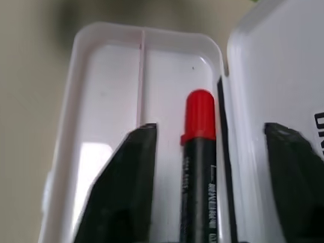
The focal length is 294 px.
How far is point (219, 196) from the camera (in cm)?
14.1
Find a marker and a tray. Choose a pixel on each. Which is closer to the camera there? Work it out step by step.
Marker: at (198, 162), depth ≈ 13.7 cm
Tray: at (106, 95), depth ≈ 15.8 cm
Comparison: 13.7 < 15.8
Closer to the camera: marker
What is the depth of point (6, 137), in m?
0.141
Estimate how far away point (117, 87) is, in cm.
16.2
